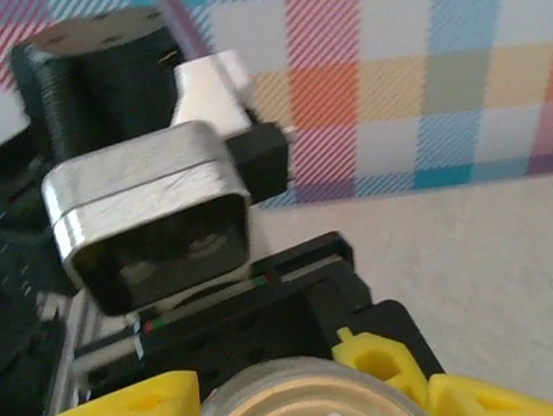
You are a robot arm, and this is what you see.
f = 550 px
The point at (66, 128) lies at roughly 19.9 centimeters from the camera.
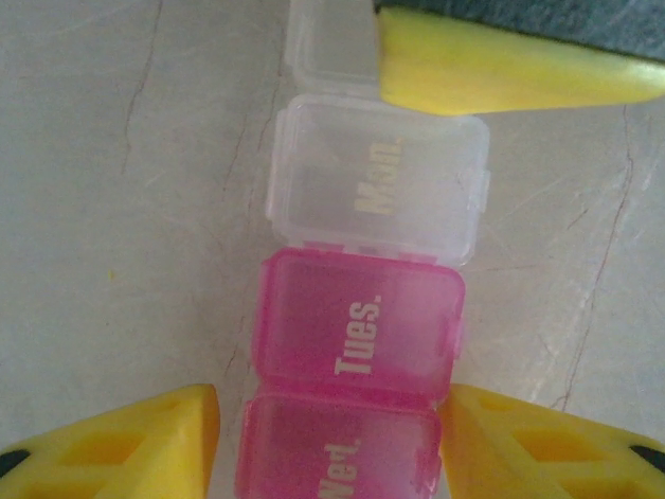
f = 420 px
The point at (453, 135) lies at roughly 8.2 centimeters from the camera.
